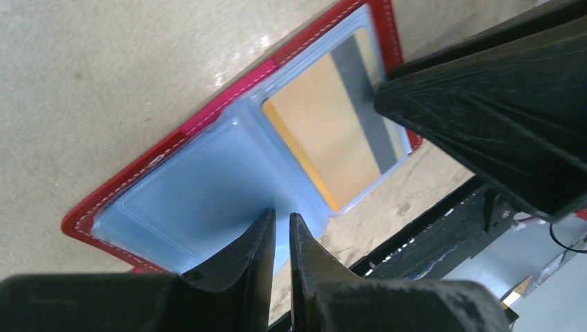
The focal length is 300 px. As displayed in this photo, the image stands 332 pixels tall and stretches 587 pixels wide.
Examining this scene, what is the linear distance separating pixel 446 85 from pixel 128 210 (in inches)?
5.27

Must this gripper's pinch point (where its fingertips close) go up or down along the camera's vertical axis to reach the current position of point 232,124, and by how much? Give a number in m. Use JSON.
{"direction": "up", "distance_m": 0.042}

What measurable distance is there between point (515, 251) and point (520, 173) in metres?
0.410

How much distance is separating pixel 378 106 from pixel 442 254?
0.745 feet

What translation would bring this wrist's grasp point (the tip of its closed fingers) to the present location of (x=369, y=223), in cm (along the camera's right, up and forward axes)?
(6.0, -1.6, 6.9)

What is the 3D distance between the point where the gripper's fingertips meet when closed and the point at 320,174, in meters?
0.032

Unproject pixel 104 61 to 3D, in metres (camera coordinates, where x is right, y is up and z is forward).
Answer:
(-0.060, 0.033, 0.092)

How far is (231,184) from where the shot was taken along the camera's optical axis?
134mm

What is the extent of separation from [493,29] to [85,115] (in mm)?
153

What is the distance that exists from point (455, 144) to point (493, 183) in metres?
0.021

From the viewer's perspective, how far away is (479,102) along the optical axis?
0.109 m

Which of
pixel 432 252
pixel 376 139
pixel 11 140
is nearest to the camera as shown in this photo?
pixel 11 140

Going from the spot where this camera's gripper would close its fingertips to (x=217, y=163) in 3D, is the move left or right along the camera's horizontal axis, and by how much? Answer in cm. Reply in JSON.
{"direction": "left", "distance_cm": 2.6}

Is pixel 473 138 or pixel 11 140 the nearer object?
pixel 11 140

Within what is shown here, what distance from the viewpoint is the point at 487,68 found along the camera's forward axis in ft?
0.333

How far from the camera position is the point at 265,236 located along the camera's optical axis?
0.110 m

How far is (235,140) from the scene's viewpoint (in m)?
0.125

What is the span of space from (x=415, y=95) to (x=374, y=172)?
71 mm

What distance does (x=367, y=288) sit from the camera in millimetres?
33

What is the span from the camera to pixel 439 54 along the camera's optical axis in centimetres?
12.6

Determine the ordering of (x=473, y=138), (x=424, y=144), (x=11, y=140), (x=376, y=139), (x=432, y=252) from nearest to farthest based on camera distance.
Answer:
1. (x=11, y=140)
2. (x=473, y=138)
3. (x=376, y=139)
4. (x=424, y=144)
5. (x=432, y=252)

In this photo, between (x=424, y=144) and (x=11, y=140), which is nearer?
(x=11, y=140)

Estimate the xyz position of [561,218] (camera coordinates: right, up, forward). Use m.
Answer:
(0.093, -0.018, 0.104)

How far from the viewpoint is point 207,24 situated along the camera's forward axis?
100 mm

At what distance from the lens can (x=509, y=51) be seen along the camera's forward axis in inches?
3.78

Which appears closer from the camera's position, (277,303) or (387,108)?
(387,108)

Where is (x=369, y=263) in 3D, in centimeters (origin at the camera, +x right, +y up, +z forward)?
(6.0, -8.0, 24.9)
